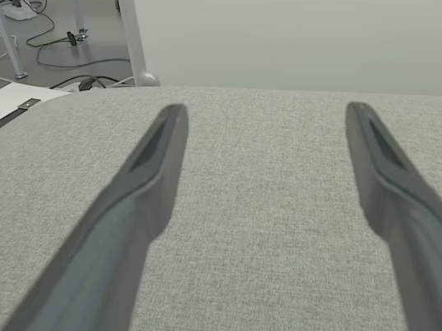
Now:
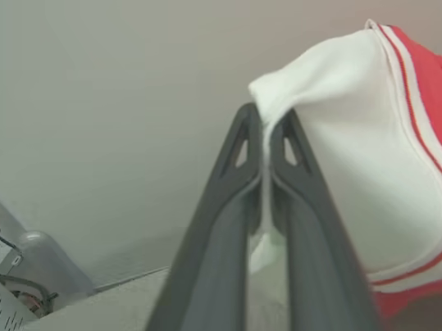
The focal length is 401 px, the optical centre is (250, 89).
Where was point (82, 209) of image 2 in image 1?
[184, 67]
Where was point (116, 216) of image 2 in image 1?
[203, 83]
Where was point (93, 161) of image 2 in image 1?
[206, 31]
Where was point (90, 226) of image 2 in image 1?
[184, 84]
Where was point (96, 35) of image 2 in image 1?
out of view
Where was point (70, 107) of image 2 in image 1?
out of view
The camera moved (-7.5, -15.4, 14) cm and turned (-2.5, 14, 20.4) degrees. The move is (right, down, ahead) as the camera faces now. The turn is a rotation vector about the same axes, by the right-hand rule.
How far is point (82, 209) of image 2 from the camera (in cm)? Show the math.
In image 1: (184, 67)
Lens distortion: small
With the camera's turn undone = (184, 67) rotated by (2.5, -14, -20.4) degrees = (72, 92)
Shift in y = 92 - 209 = -117 px
Pixels from centre = 92 - 89 = 3 px
Depth = (focal length * move down - pixels from centre * move ahead) / shift = (401 * (-15.4) - 3 * 14) / (-117) = (-6175.4 - 42) / (-117) = -6217.4 / (-117) = 53.1 cm
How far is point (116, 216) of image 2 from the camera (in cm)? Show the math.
In image 1: (203, 83)
Lens distortion: small
With the camera's turn undone = (203, 83) rotated by (2.5, -14, -20.4) degrees = (98, 101)
Shift in y = 101 - 216 = -115 px
Pixels from centre = 101 - 89 = 12 px
Depth = (focal length * move down - pixels from centre * move ahead) / shift = (401 * (-15.4) - 12 * 14) / (-115) = (-6175.4 - 168) / (-115) = -6343.4 / (-115) = 55.2 cm
